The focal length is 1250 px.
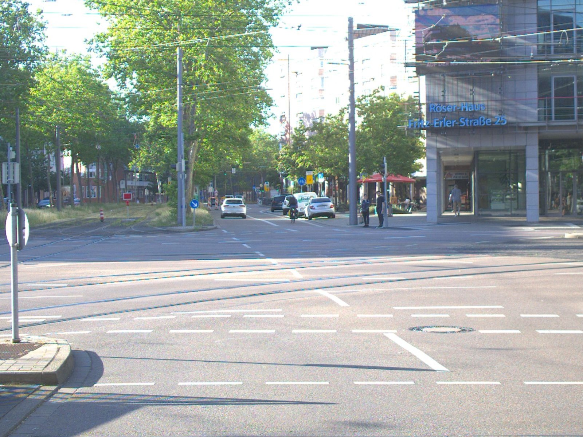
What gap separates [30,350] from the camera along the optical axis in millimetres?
11805

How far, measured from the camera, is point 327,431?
827 centimetres

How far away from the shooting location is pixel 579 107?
5834 cm

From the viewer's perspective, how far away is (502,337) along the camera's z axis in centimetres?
1374

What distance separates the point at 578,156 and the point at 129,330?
183ft

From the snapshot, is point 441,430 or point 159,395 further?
point 159,395

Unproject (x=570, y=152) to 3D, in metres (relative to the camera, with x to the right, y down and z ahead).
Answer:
(15.12, -3.56, 67.60)

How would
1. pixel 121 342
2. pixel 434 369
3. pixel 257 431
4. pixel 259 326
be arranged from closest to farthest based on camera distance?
pixel 257 431 → pixel 434 369 → pixel 121 342 → pixel 259 326

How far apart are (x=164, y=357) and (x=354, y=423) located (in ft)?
12.3

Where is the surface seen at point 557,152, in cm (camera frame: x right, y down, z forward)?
(1441, -354, 6758)

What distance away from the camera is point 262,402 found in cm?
934

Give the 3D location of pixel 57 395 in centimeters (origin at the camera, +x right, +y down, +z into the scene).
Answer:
(-184, 138, 983)

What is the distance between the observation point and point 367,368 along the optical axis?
11.3 metres

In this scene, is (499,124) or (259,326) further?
(499,124)

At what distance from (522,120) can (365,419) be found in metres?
55.6

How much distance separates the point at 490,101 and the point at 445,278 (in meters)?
41.6

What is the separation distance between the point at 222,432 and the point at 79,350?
3.84 metres

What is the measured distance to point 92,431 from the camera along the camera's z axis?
328 inches

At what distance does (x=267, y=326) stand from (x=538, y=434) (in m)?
7.16

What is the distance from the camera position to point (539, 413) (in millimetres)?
8938

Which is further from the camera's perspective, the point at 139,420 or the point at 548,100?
the point at 548,100

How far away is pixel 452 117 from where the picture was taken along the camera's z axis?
2534 inches

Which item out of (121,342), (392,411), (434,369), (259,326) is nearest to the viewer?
(392,411)
